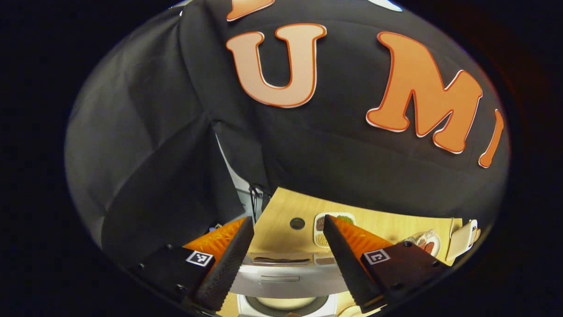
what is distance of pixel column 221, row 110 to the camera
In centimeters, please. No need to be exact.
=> 61 centimeters
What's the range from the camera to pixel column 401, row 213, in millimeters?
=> 482 millimeters
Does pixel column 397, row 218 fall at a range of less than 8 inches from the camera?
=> no
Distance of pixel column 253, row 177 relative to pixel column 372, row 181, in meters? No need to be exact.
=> 0.71 meters
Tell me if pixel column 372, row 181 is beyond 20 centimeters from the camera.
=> yes
